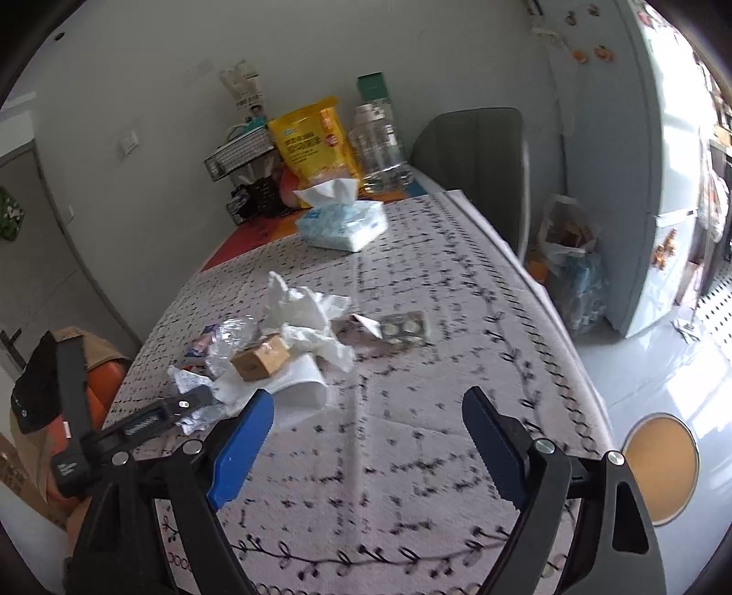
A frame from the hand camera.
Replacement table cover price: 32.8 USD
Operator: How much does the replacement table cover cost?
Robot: The replacement table cover costs 32.8 USD.
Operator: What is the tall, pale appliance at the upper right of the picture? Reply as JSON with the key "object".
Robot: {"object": "refrigerator"}
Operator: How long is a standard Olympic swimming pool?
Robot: A standard Olympic swimming pool is 50 metres long.
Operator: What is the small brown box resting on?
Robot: Crumpled white paper or tissue
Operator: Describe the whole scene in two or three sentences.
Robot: A dining table with a patterned cloth fills the middle of a room, with crumpled tissues, wrappers and a small brown box lying on it. More household items, including a yellow bag and a clear bottle, are gathered at the far end near a grey chair. Dark gripper fingers reach in from the bottom of the view, and a tall pale fridge stands at the right.
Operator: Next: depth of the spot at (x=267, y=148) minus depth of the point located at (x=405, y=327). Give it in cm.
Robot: approximately 53.6 centimeters
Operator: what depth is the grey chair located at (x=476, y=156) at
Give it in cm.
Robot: approximately 76.3 centimeters
